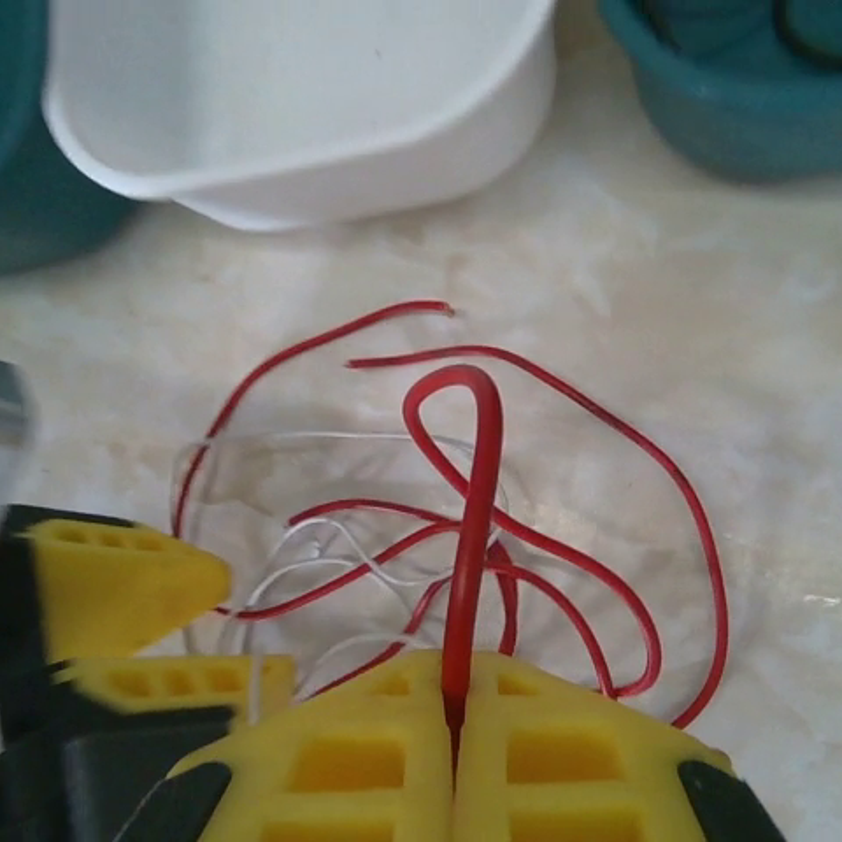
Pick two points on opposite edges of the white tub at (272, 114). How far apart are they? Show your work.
Real size ≈ 15.5 cm
Edge pixels: (46, 114), (546, 114)
Size in the image = 546 − 46 = 500 px
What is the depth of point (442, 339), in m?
0.237
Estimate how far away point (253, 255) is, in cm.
26.3
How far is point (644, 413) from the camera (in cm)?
21.5
